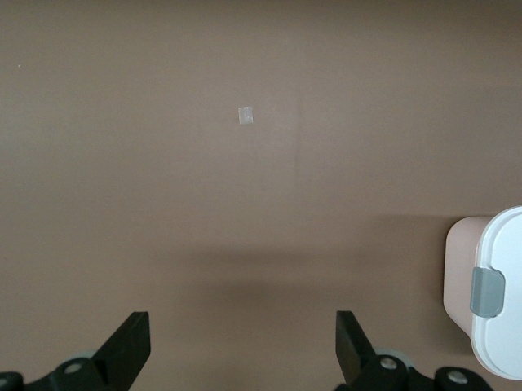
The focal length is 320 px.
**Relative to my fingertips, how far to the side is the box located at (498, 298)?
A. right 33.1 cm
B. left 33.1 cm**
A

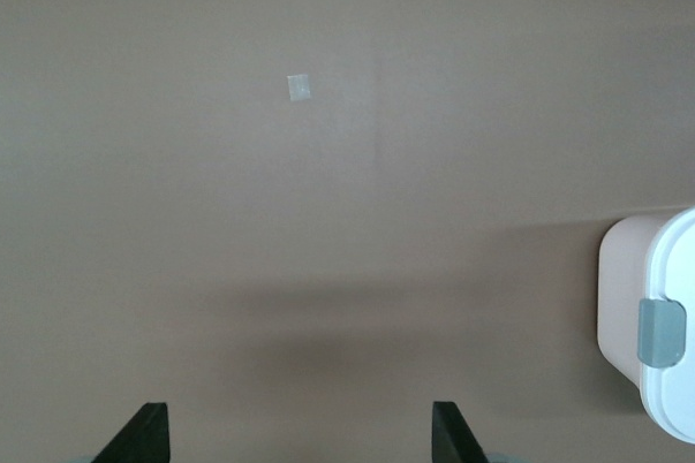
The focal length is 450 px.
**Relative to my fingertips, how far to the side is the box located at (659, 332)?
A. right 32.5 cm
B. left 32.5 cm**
A

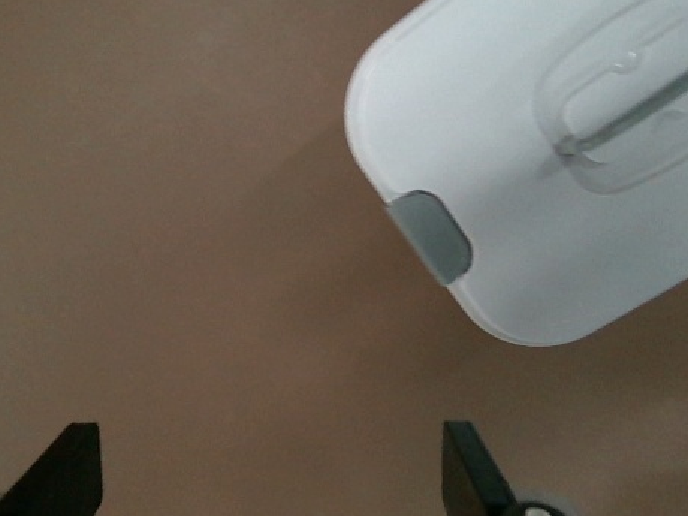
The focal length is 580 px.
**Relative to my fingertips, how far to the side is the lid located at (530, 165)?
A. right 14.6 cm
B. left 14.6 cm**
A

